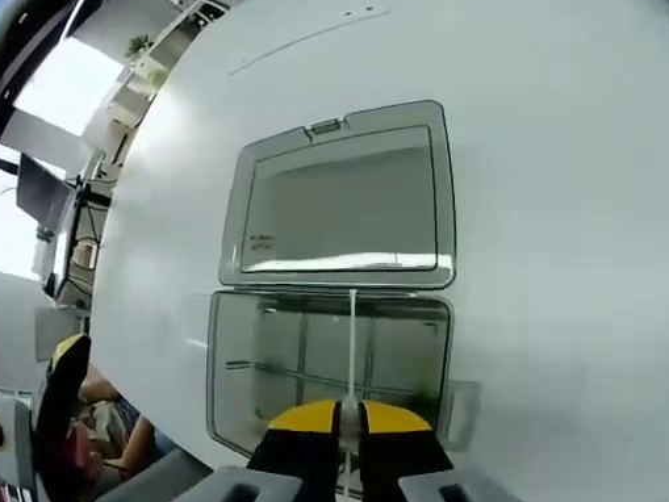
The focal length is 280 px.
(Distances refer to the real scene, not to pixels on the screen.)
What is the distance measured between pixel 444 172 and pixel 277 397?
7.88 inches

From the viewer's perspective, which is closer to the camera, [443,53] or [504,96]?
[504,96]

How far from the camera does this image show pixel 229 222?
0.679 feet

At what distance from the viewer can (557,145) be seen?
0.145 m

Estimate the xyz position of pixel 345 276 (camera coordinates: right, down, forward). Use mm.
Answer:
(6, 15, 162)

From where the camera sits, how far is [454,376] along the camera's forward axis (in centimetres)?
14.5

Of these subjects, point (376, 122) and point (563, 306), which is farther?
point (376, 122)

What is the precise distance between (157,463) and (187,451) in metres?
0.050

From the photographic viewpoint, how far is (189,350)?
0.258 metres

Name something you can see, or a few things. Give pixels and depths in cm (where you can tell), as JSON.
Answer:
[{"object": "box", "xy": [327, 359], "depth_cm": 18.5}, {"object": "divider", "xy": [352, 352]}]

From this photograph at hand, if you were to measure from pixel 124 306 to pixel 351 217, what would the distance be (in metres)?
0.441

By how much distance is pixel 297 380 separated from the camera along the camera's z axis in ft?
0.627

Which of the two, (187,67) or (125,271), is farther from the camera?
(187,67)

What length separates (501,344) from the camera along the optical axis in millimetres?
137

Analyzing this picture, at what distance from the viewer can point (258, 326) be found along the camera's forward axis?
8.61 inches

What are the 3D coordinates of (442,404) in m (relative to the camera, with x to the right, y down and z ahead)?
(0.050, 0.070, 0.107)

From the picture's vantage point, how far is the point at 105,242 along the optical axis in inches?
20.17

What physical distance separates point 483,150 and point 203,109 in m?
0.444
